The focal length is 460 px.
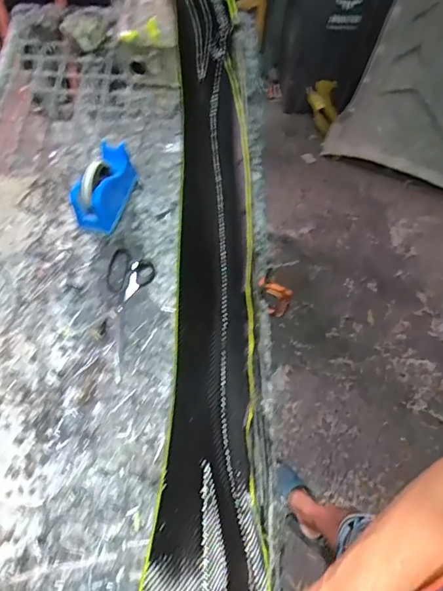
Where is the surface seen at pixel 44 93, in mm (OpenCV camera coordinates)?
(-417, -477, 1080)

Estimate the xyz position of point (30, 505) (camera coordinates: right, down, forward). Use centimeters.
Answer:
(-26.4, 29.0, 63.2)

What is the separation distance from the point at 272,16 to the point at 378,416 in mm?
2038

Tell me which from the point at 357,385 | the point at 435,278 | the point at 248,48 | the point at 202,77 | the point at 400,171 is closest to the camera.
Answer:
the point at 202,77

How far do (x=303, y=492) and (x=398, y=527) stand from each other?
3.179 ft

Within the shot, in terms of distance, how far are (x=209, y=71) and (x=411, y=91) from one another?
113.5cm

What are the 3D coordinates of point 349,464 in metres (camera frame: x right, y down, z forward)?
(0.392, 0.518, 1.400)

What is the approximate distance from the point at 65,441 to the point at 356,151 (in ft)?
5.879

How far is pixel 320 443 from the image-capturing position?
4.686 feet

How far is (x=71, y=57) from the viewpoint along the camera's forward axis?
1130 millimetres

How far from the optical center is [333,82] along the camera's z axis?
2.370 metres

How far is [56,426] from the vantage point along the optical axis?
689mm

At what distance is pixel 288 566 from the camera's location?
1258 mm

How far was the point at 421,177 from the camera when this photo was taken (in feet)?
6.575

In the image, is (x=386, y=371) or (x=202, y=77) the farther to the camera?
(x=386, y=371)

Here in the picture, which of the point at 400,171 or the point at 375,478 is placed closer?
the point at 375,478

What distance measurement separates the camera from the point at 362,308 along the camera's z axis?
169.1cm

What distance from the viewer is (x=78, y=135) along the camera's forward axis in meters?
1.002

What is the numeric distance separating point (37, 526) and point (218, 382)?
312 mm

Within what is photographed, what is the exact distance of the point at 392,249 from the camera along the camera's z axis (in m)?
1.856

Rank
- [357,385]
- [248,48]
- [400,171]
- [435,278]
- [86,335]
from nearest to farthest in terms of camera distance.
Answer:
[86,335] < [248,48] < [357,385] < [435,278] < [400,171]

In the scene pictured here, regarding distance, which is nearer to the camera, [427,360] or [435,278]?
[427,360]

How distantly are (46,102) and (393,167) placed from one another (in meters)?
1.497
